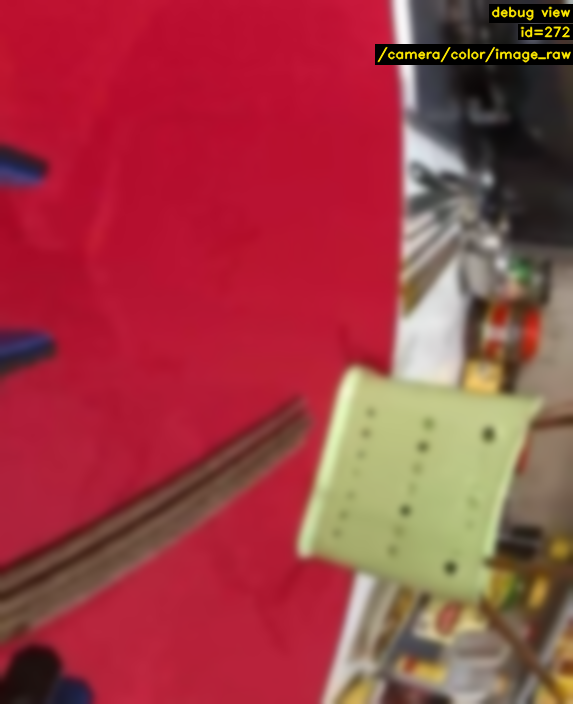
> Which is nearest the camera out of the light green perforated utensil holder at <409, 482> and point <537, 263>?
The light green perforated utensil holder at <409, 482>.
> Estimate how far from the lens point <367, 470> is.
34.7 cm.
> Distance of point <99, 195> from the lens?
16.2 cm.
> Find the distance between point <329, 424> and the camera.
35.9 cm.
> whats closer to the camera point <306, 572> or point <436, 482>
Point <436, 482>.
